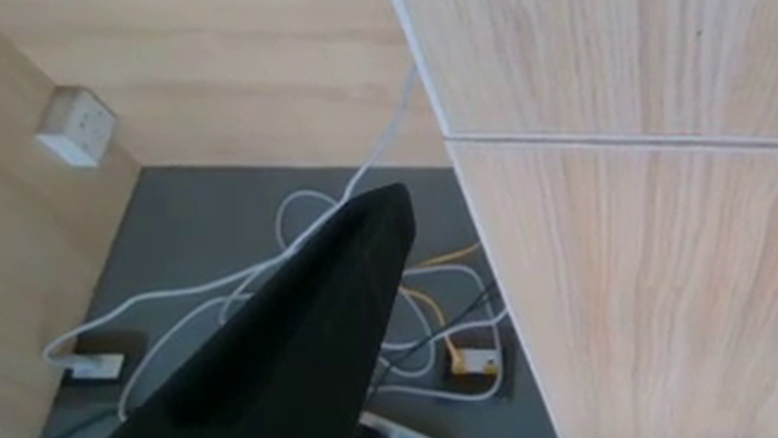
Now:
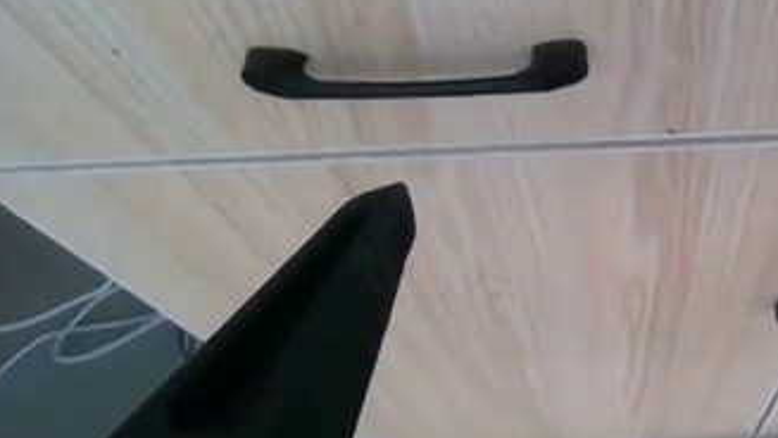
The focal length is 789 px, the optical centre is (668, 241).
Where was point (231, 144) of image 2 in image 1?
[723, 128]
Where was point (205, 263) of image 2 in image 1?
[589, 242]
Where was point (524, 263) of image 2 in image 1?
out of view
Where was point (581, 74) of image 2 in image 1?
out of view
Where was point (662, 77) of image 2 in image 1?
out of view
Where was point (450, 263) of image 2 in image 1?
out of view
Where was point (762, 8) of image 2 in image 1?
out of view
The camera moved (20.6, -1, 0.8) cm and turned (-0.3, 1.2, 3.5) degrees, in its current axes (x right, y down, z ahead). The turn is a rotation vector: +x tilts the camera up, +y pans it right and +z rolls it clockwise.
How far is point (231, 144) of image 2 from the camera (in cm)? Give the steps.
Same point in image 1: (723, 128)
Lens distortion: small
With the camera's turn undone = (723, 128) rotated by (0.3, -1.2, -3.5) degrees = (699, 121)
Disparity in x = 699 - 231 = 468 px
Pixels from centre = 699 - 668 = 31 px
Depth = (focal length * move right - pixels from centre * move ahead) / disparity = (789 * 20.6 - 31 * 0.8) / 468 = (16253.4 - 24.8) / 468 = 16228.6 / 468 = 34.7 cm
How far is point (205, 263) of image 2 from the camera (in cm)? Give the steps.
Same point in image 1: (589, 242)
Lens distortion: small
With the camera's turn undone = (589, 242) rotated by (0.3, -1.2, -3.5) degrees = (572, 243)
Disparity in x = 572 - 205 = 367 px
Pixels from centre = 572 - 668 = -96 px
Depth = (focal length * move right - pixels from centre * move ahead) / disparity = (789 * 20.6 - (-96) * 0.8) / 367 = (16253.4 - (-76.8)) / 367 = 16330.2 / 367 = 44.5 cm
